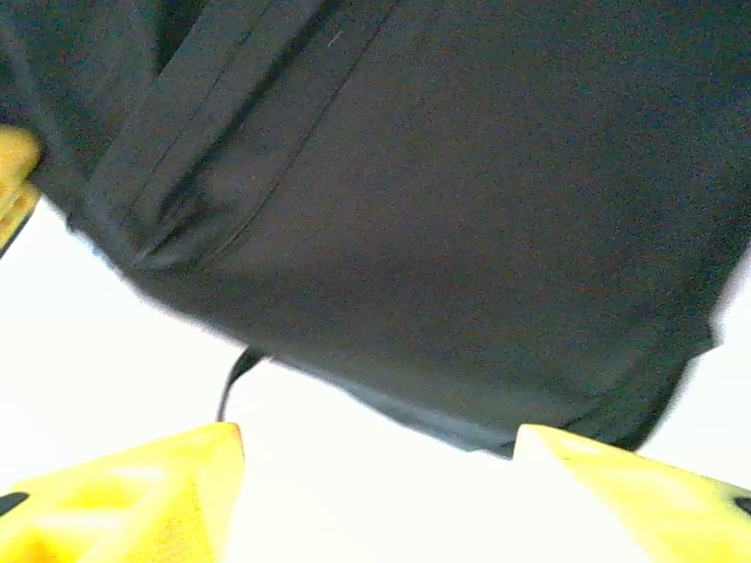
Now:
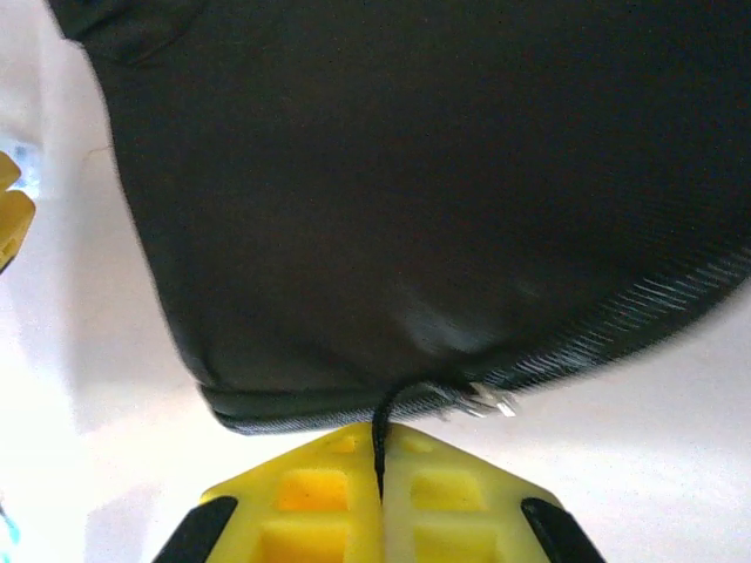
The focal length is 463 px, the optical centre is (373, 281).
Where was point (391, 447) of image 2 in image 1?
on the gripper
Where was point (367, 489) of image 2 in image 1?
on the gripper
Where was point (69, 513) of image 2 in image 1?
out of view
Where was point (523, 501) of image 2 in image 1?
on the gripper
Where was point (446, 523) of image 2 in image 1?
on the gripper
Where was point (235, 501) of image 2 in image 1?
on the gripper
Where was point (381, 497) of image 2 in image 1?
on the gripper
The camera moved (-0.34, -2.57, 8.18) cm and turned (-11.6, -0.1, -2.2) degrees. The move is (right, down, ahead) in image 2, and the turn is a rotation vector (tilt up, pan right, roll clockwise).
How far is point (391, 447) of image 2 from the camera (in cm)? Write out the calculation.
Same point in image 1: it moves with the camera, so can't triangulate
Depth by eye ≈ 8.0 cm
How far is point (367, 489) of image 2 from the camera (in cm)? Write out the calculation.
Same point in image 1: it moves with the camera, so can't triangulate
Depth by eye ≈ 6.6 cm
